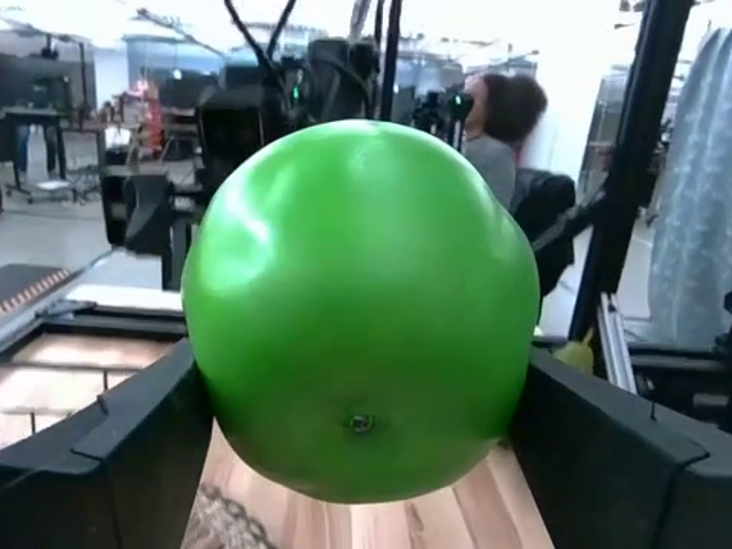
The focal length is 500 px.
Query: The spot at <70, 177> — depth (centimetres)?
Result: 487.9 cm.
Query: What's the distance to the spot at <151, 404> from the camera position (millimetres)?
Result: 70 mm.
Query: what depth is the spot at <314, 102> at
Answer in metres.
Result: 0.352 m.
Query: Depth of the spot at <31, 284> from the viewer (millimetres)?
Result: 2876 mm.
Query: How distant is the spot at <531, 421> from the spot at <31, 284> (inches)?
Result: 137.4 in.
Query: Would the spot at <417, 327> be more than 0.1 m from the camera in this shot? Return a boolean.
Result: False
